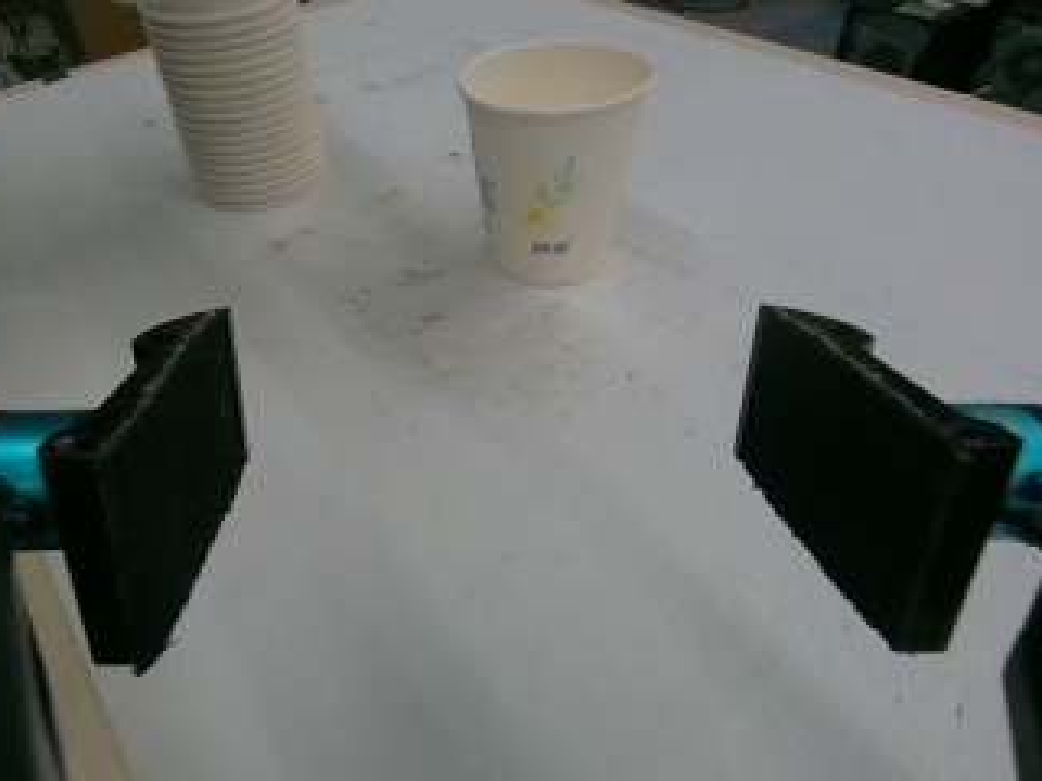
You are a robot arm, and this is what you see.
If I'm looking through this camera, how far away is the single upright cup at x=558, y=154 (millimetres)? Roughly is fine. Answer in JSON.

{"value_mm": 256}

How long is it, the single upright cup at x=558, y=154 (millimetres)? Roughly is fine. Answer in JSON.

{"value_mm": 99}

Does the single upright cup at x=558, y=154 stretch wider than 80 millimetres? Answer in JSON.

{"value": false}

